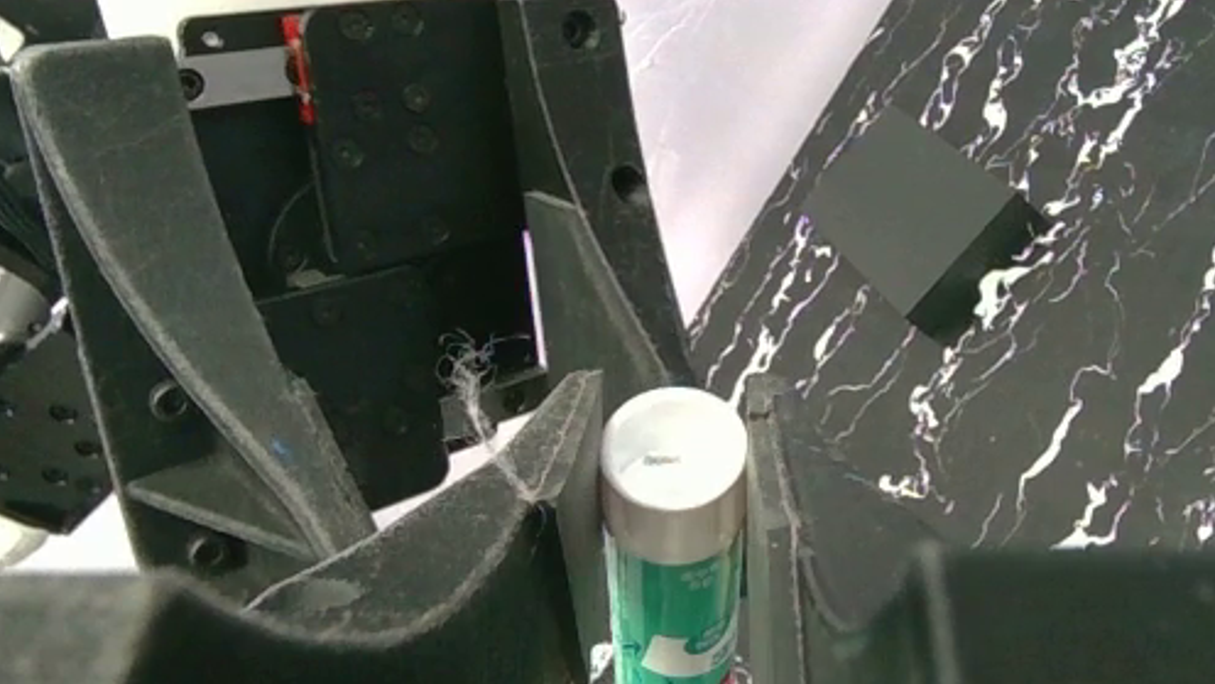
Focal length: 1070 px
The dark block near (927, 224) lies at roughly 26 in from the camera.
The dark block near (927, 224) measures 4 in across.
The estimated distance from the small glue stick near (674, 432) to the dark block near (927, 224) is 22 in.
